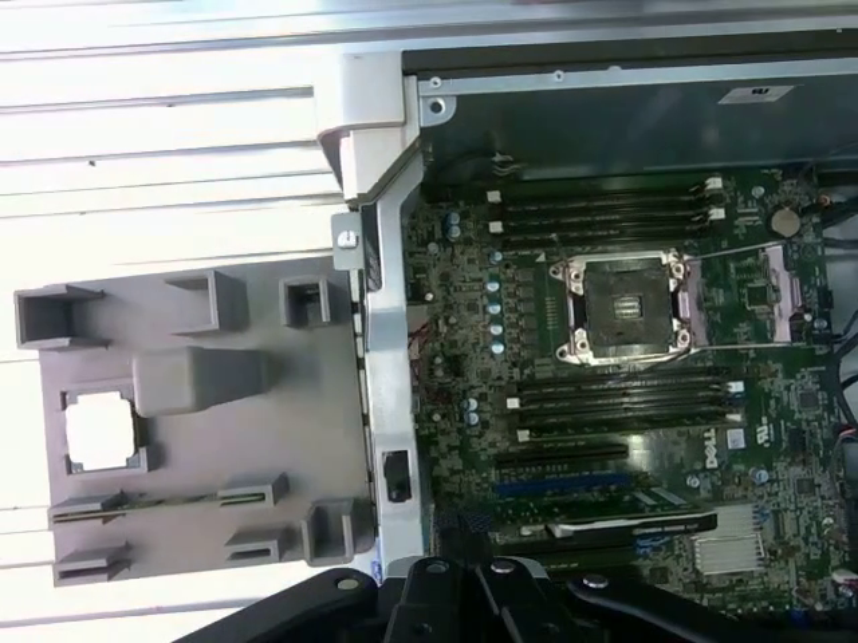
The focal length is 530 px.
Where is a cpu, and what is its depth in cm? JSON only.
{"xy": [103, 430], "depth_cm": 34.8}
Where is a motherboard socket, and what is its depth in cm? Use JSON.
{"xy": [622, 308], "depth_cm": 35.9}
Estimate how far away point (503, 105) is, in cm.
23.0
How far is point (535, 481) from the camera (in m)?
0.355
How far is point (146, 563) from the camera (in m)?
0.361
